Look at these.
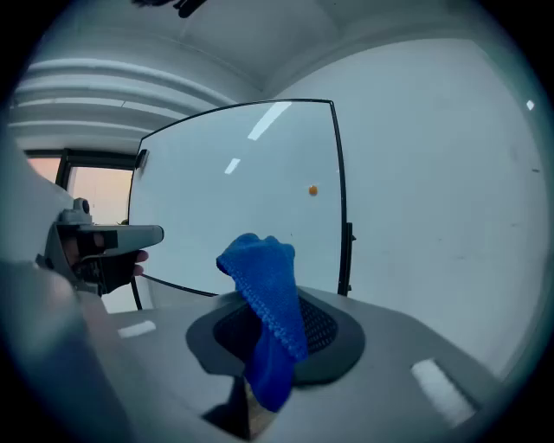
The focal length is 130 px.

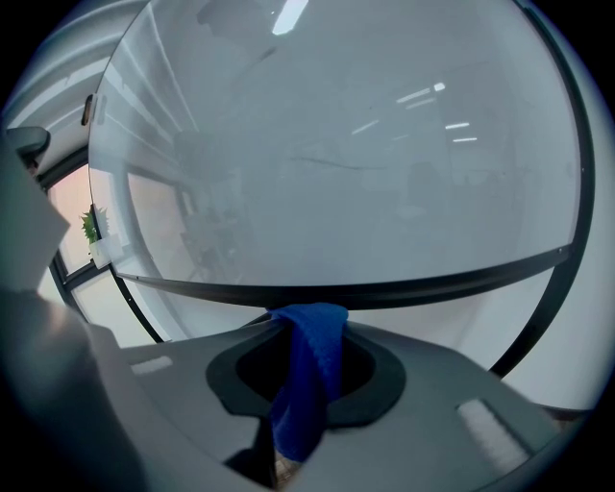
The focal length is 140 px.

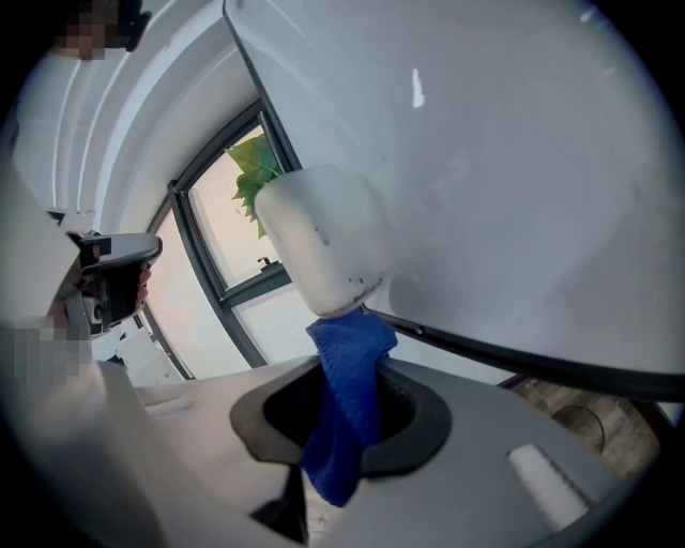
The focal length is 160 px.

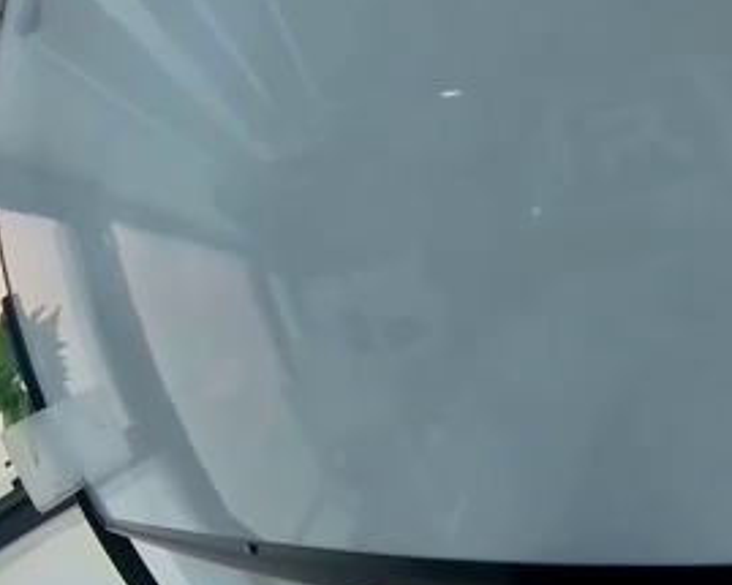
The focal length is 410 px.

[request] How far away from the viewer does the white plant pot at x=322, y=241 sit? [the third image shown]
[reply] ~10.2 centimeters
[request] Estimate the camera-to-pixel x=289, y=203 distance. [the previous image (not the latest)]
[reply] ~9.3 centimeters
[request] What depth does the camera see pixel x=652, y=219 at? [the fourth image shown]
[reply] ~7.3 centimeters
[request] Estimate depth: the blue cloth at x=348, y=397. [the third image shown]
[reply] ~7.7 centimeters
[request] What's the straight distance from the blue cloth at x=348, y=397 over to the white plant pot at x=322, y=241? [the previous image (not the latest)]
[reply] ~9.5 centimeters
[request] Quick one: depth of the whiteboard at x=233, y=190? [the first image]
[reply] ~48.5 centimeters
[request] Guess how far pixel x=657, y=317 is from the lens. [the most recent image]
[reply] ~7.1 centimeters
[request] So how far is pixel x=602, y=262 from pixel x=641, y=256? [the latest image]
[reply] ~0.8 centimeters
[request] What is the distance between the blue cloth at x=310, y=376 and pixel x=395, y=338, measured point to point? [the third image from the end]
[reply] ~6.1 centimeters
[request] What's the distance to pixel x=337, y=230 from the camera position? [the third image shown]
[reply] ~10.6 centimeters
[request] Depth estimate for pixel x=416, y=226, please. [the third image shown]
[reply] ~9.0 centimeters
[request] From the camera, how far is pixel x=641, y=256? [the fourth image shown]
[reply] ~7.4 centimeters
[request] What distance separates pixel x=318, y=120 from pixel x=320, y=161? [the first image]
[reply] ~20.5 centimeters
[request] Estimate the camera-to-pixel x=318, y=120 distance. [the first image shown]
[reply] ~47.2 centimeters
